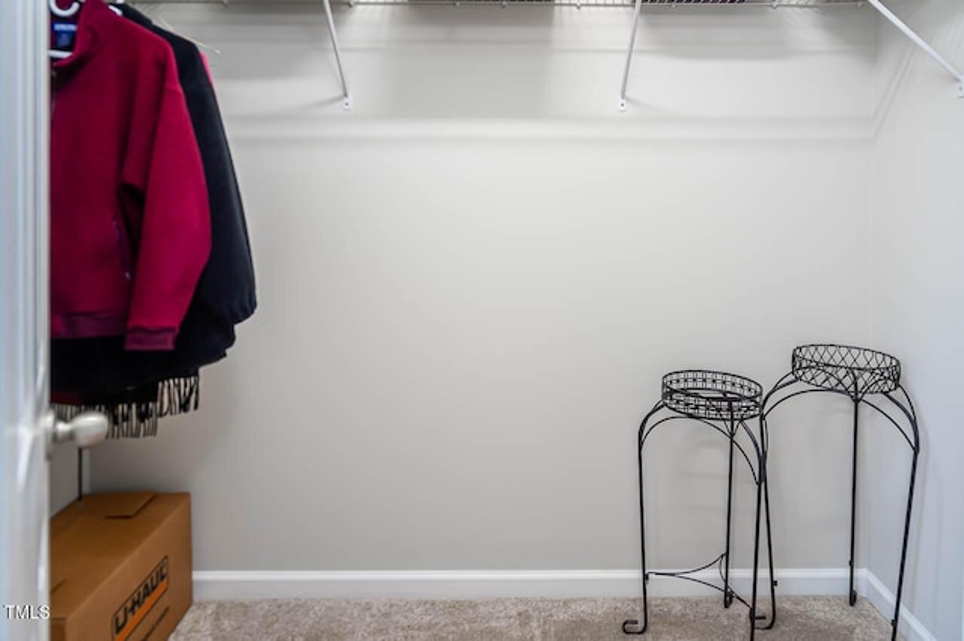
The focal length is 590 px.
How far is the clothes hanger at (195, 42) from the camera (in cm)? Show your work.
Edges: (152, 16), (219, 55)
Real span ≈ 24.7 cm
Apparent span = √((219 − 152)² + (55 − 16)²) = 78 px
Depth = focal length × real span / apparent span = 590 × 24.7 / 78 = 186.8 cm
